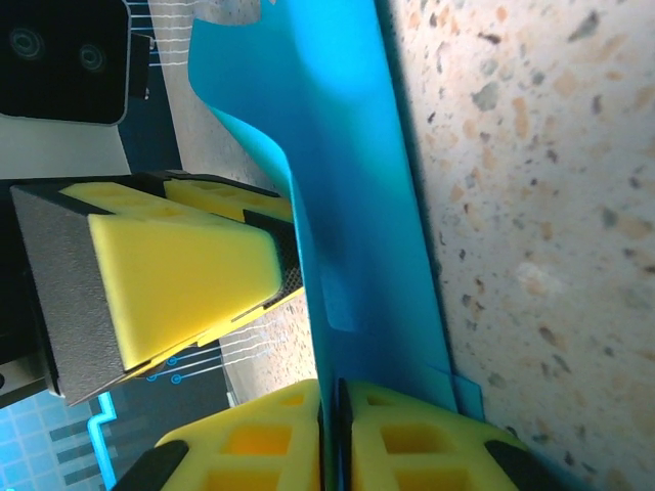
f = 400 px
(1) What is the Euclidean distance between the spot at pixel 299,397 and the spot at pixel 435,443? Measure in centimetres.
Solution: Approximately 2.6 centimeters
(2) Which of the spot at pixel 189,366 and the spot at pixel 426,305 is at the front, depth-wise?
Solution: The spot at pixel 426,305
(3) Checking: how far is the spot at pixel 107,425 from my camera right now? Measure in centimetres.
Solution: Approximately 67.6 centimeters
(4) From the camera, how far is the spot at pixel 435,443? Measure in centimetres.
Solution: Approximately 6.8 centimeters
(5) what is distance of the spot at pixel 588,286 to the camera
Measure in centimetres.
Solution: Approximately 4.6 centimeters
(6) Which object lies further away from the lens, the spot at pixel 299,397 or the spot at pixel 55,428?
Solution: The spot at pixel 55,428
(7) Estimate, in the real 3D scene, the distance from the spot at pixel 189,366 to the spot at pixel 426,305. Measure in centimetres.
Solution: Approximately 72.6 centimeters
